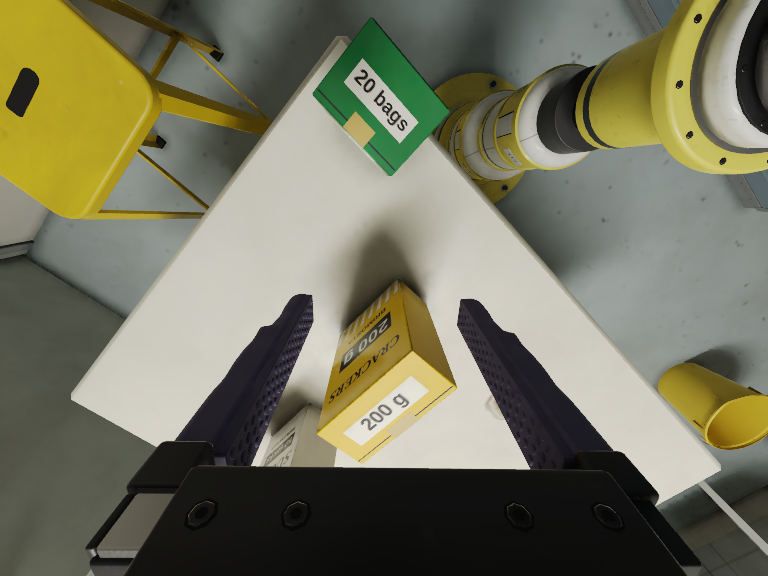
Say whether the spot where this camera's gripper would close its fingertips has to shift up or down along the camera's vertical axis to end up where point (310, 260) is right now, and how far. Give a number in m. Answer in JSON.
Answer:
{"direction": "up", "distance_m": 0.051}

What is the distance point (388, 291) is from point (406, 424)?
0.617 feet

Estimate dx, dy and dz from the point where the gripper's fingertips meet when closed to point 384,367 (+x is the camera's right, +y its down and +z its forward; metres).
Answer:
(-0.001, 0.060, 0.105)

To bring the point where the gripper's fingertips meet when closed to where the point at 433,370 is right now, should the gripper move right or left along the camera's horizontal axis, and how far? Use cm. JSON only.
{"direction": "right", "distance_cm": 4.2}

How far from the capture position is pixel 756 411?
1.23 meters

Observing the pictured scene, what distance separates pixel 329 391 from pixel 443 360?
133 millimetres

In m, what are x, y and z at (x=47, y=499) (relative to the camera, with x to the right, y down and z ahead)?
(-0.845, 0.531, 0.751)

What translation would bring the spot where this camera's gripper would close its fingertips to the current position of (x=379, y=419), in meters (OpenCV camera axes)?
(-0.006, 0.112, 0.114)

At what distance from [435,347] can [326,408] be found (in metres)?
0.13

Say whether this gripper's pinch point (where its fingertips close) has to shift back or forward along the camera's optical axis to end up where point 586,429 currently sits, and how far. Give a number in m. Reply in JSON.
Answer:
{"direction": "back", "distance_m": 0.087}

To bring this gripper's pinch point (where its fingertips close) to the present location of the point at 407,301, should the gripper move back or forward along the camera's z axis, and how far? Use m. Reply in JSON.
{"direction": "forward", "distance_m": 0.203}

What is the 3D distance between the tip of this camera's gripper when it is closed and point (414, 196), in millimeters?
266

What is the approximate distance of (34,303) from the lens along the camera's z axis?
1053 mm

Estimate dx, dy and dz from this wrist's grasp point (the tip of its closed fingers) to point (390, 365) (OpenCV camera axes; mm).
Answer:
(4, 57, 98)

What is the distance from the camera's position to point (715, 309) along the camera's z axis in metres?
1.29

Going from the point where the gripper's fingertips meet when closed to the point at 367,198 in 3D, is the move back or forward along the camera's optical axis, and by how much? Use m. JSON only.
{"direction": "forward", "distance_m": 0.226}

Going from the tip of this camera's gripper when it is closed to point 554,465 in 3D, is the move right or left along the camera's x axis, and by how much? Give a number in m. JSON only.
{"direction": "right", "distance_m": 0.042}

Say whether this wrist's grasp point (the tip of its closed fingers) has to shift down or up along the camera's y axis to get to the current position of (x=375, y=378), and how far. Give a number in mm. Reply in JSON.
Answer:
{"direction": "down", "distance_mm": 70}

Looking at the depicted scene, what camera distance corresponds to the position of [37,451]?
799 millimetres

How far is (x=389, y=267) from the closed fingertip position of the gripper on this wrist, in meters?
0.26
